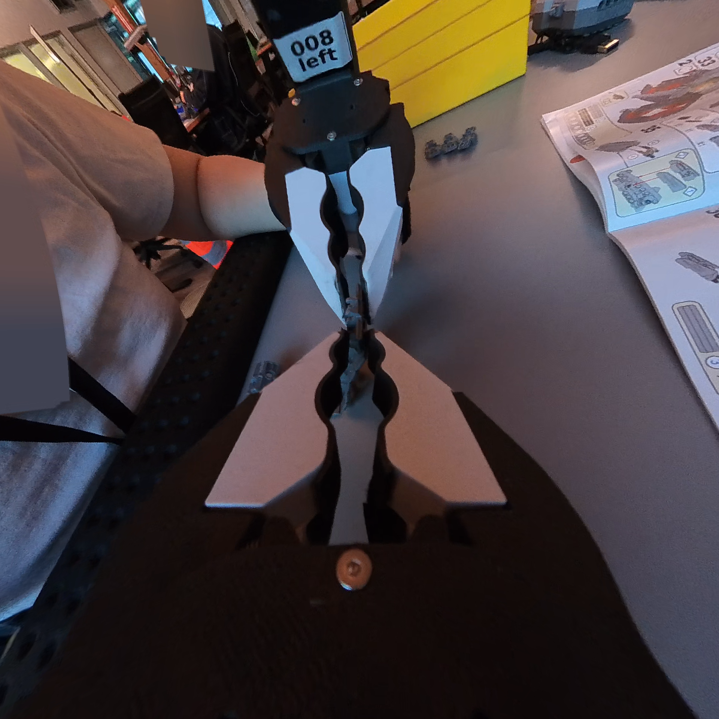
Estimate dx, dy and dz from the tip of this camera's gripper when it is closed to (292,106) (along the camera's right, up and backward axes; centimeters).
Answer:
(-4.1, 14.7, -3.8)

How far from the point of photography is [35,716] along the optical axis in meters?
0.039

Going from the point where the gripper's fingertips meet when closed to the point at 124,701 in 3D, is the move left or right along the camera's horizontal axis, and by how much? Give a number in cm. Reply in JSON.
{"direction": "left", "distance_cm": 2.8}

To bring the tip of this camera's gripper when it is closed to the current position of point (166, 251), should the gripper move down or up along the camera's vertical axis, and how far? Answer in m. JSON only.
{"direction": "up", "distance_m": 1.111}

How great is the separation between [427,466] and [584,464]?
9.8 centimetres

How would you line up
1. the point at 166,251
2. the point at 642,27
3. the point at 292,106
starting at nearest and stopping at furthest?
the point at 292,106 → the point at 642,27 → the point at 166,251

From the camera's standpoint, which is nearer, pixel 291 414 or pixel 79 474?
pixel 291 414

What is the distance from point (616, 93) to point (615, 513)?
33.6cm

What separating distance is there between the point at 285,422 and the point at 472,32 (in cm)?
46.3

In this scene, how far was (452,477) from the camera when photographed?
6.9 cm

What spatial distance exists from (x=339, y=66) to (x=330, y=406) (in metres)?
0.209

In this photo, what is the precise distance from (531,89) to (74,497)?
585 millimetres

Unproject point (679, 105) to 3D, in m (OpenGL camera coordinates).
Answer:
(0.222, 0.177, -0.209)

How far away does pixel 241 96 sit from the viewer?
101.57 inches

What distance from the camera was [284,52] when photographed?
16.8cm

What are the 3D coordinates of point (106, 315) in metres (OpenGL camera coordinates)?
(-0.233, 0.041, -0.277)

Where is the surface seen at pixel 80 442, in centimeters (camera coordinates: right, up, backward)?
(-22.7, -6.8, -24.5)

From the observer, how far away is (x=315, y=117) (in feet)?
0.603

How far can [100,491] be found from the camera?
222 millimetres

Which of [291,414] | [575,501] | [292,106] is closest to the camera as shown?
[291,414]

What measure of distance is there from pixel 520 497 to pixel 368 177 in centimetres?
17.0

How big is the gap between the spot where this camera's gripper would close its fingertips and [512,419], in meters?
0.089

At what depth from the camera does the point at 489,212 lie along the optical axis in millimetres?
244

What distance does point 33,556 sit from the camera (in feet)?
0.742

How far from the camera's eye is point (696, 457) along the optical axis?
114mm

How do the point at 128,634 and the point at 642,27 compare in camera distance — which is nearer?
the point at 128,634

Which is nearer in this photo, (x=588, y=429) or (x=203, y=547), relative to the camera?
(x=203, y=547)
